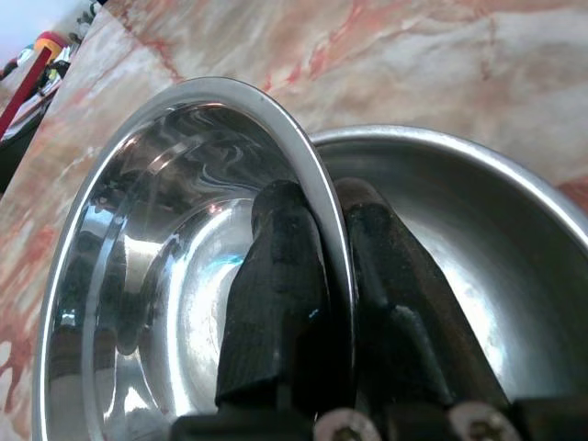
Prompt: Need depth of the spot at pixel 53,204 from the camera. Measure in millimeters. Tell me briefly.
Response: Maybe 399 mm.

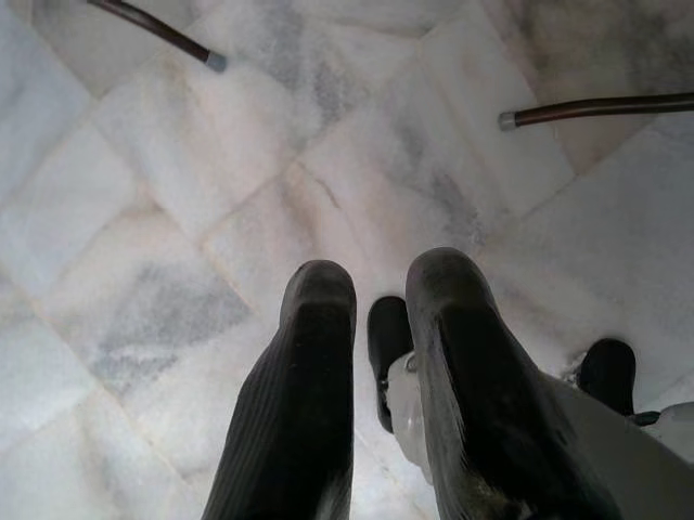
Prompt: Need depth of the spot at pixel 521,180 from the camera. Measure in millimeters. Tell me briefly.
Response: Maybe 662 mm.

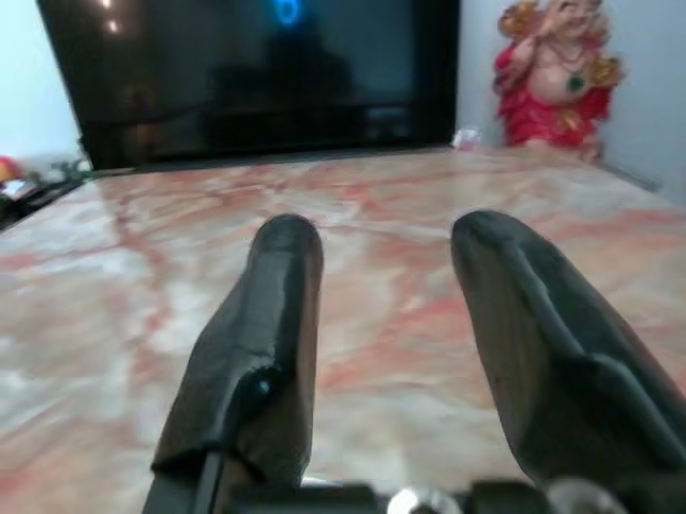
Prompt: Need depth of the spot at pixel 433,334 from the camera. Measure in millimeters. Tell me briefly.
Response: Maybe 304 mm.

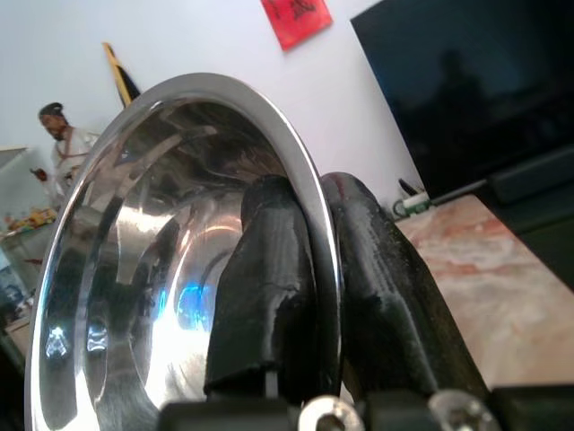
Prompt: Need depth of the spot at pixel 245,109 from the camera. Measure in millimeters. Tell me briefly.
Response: Maybe 90 mm.

